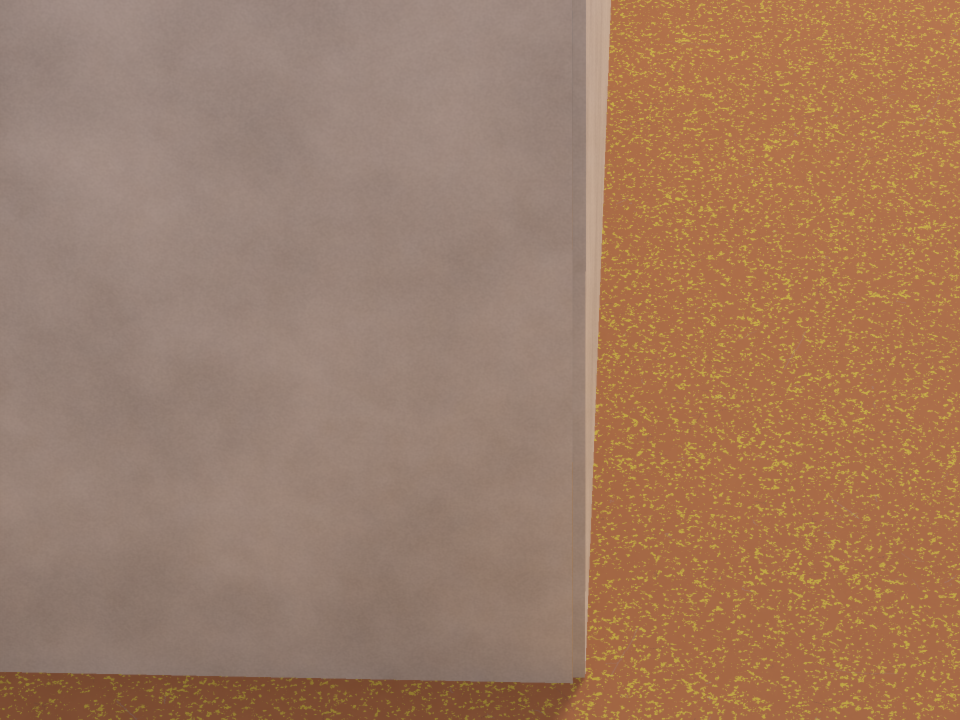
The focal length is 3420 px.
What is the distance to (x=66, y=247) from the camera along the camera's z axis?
906mm

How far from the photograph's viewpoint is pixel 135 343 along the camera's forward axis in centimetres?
92.3

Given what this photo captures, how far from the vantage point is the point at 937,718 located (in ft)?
3.179

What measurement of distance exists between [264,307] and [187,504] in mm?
71

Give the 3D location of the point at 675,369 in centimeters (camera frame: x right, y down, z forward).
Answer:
(6.4, 0.3, 111.1)

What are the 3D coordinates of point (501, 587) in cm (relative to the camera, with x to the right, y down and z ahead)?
(0.6, 6.4, 96.5)

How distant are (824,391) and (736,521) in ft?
0.246

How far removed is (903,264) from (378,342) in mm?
297

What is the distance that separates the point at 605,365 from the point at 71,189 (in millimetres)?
268

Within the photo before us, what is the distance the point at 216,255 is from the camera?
905 millimetres

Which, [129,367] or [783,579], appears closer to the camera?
[129,367]

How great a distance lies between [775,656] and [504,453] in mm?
114

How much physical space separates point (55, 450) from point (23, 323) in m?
0.043

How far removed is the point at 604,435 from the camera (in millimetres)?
1082

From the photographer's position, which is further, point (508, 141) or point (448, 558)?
point (448, 558)

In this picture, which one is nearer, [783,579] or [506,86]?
[506,86]

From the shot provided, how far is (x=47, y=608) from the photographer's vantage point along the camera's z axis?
97.8cm

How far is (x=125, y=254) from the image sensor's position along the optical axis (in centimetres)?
90.6

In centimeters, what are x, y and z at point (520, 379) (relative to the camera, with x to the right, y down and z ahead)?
(1.1, 0.5, 92.3)

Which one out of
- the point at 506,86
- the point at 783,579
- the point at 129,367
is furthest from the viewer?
the point at 783,579

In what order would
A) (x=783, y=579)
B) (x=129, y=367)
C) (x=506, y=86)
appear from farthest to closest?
(x=783, y=579) > (x=129, y=367) > (x=506, y=86)

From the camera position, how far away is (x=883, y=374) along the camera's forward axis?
1.107 m

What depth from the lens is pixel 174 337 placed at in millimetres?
921
